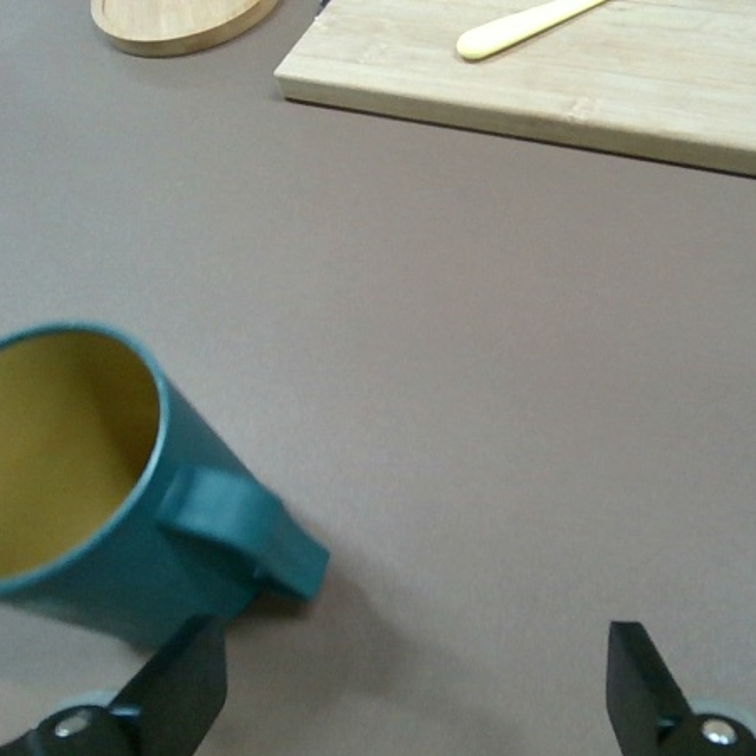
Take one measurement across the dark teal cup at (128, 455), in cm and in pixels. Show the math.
Actual span: about 8.0 cm
Edge pixels: (84, 626), (154, 361)
Span in pixels = sqrt((154 - 84)^2 + (626 - 361)^2) = 274 px
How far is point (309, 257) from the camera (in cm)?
33.0
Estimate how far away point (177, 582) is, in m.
0.195
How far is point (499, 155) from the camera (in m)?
0.351
